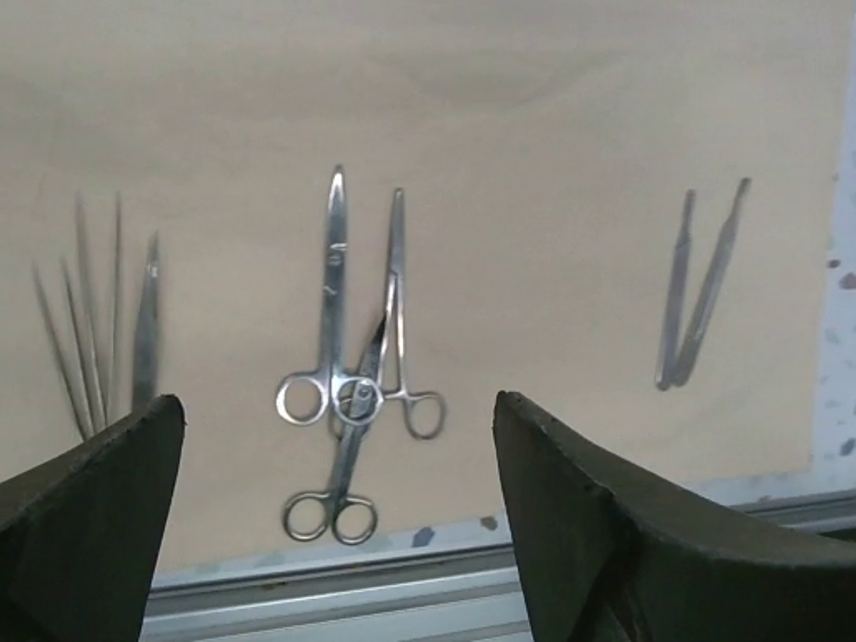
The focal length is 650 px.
Q1. What is the projected distance from the fingertips to the beige cloth near (540, 62) along the approach direction in cm? Just the number.
A1. 25

Q2. what depth is the tweezers near (673, 366) at
[cm] Just the number.
A2. 41

Q3. How far is the beige cloth near (540, 62) laterally from where the fingertips are in cm? Just the number. Positive means right.
A3. +10

Q4. Which side of the fingers is the tweezers near (673, 366) on, and how far over in cm? Just the number. Positive means right.
A4. +20

